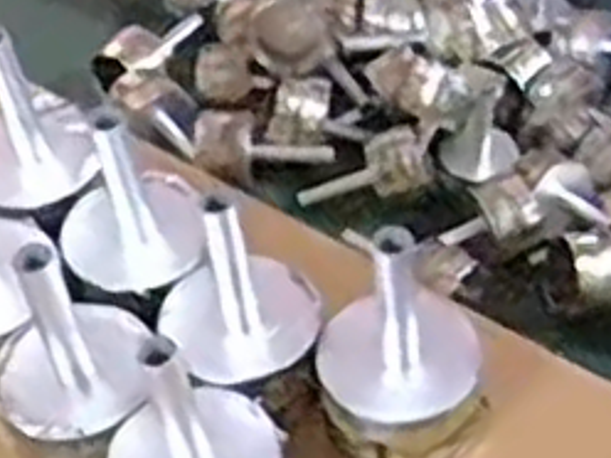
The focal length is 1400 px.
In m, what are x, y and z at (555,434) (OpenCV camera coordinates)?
(0.099, 0.082, 0.547)

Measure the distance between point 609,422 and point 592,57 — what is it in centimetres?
71.6

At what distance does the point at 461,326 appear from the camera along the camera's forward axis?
0.536 meters

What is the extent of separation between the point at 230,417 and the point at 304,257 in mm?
146

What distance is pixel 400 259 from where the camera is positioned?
0.487 metres

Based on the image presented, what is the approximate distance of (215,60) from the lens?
1188mm

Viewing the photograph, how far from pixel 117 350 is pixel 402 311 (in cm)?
11.9

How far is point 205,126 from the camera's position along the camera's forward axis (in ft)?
3.750

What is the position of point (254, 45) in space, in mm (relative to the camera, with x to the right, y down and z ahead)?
(-41, -151, 1180)

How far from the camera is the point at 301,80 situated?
46.03 inches

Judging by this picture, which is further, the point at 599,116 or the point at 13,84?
the point at 599,116

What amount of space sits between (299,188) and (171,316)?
617mm

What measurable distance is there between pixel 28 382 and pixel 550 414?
20.4 cm

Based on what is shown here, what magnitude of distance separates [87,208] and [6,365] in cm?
8.1

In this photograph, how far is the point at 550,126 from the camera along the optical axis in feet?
3.723

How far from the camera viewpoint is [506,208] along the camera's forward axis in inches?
41.96

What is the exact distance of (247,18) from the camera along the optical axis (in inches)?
46.25

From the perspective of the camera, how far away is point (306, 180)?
1.172 m

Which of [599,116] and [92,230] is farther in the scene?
[599,116]

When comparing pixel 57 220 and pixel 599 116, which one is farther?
pixel 599 116

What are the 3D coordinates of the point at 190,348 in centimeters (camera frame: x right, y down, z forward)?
(-4.4, 4.7, 55.3)
